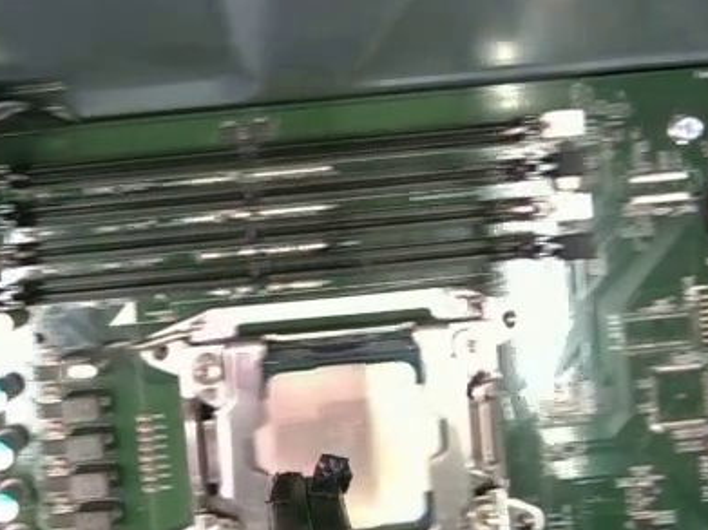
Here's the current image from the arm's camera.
| pixel 200,113 camera range | 18.9 cm |
| the seated cpu at 359,415 camera range | 19.2 cm |
| pixel 417,494 camera range | 19.6 cm |
| pixel 312,284 camera range | 19.5 cm |
| pixel 178,217 camera range | 18.9 cm |
| pixel 127,203 camera range | 18.7 cm |
| camera depth of pixel 80,20 | 10.8 cm |
| d(the seated cpu at 359,415, pixel 178,217) | 7.1 cm |
